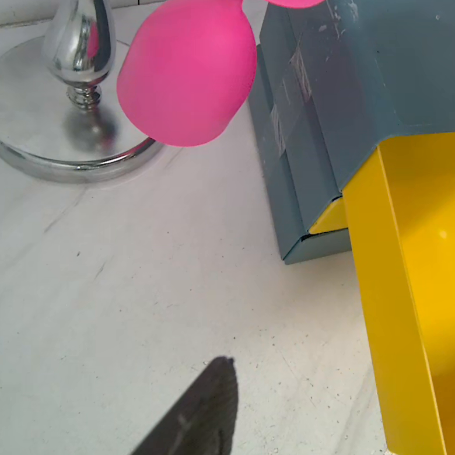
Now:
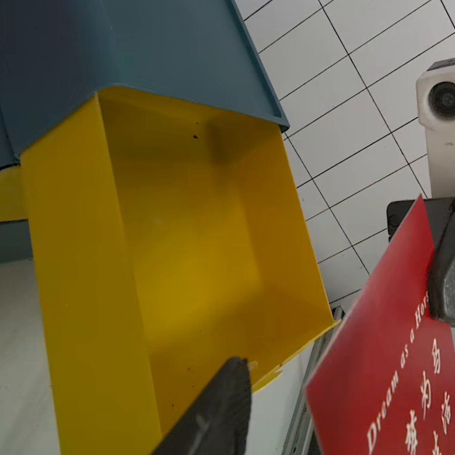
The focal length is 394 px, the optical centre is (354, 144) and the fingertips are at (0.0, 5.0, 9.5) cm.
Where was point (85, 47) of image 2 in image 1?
[367, 107]
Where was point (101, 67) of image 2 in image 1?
[379, 122]
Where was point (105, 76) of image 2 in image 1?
[382, 130]
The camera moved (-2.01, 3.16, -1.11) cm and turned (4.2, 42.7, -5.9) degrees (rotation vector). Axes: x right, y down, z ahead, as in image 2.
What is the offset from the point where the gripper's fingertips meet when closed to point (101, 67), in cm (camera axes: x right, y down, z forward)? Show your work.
Match in image 1: (379, 122)
Lens distortion: small
Without the rotation = (379, 122) rotated by (-4.2, -42.7, 5.9) degrees = (36, 135)
Disparity in y = 135 − 67 = 68 px
Pixels from centre = 135 − 144 = -9 px
Depth = (focal length × move down − pixels from centre × move ahead) / disparity = (394 × 3.16 − (-9) × (-1.11)) / 68 = (1245.04 − 9.99) / 68 = 1235.05 / 68 = 18.2 cm
Right of the camera ≈ -11.8 cm
Down from the camera ≈ -3.4 cm
From the fingertips = (right, down, depth) − fingertips = (-11.8, -3.4, 18.2) − (0.0, 5.0, 9.5) = (-11.8, -8.4, 8.7) cm
Between the fingers? no
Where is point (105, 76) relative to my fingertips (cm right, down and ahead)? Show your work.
Match in image 1: (382, 130)
Lens distortion: small
Without the rotation = (382, 130) rotated by (-4.2, -42.7, 5.9) degrees = (40, 146)
Disparity in y = 146 − 76 = 70 px
Pixels from centre = 146 − 144 = 2 px
Depth = (focal length × move down − pixels from centre × move ahead) / disparity = (394 × 3.16 − 2 × (-1.11)) / 70 = (1245.04 − (-2.22)) / 70 = 1247.26 / 70 = 17.8 cm
Right of the camera ≈ -11.3 cm
Down from the camera ≈ -2.9 cm
From the fingertips = (right, down, depth) − fingertips = (-11.3, -2.9, 17.8) − (0.0, 5.0, 9.5) = (-11.3, -7.9, 8.3) cm
Between the fingers? no
